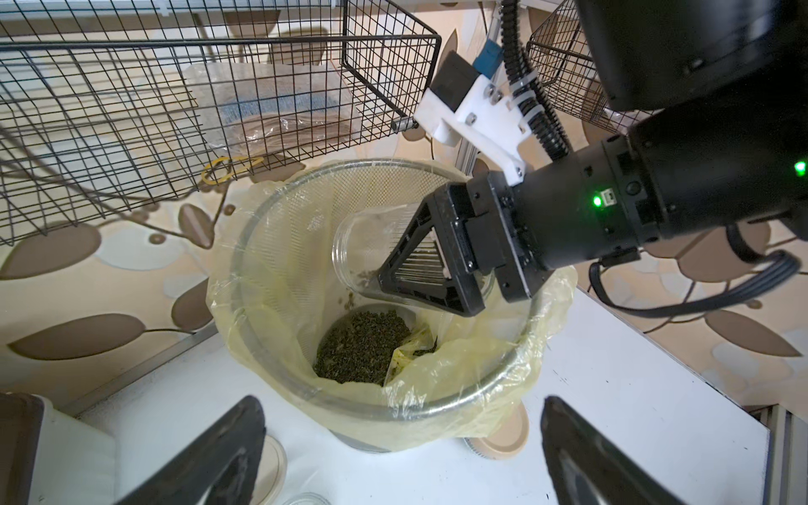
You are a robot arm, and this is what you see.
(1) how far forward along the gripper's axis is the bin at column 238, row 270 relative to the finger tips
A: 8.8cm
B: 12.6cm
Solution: B
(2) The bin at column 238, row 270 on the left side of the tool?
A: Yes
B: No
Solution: A
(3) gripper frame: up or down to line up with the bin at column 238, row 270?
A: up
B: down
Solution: B
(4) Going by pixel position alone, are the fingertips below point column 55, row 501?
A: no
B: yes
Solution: A
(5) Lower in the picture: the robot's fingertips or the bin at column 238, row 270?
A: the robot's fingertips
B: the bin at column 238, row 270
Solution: A
